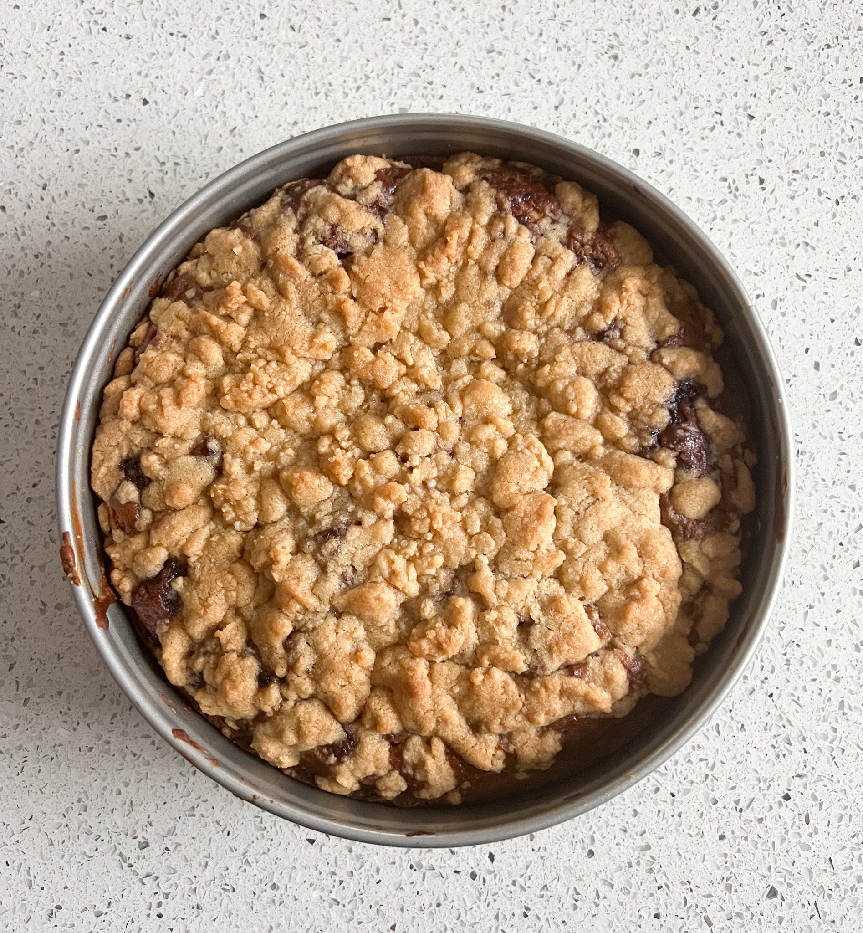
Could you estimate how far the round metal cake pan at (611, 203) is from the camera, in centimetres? 42.9 centimetres
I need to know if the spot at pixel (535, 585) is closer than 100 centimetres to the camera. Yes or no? yes
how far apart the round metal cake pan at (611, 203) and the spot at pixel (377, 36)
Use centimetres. 11.7 centimetres
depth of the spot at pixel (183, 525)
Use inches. 15.8 inches
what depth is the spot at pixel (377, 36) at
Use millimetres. 476 millimetres
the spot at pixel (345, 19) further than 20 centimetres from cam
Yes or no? yes
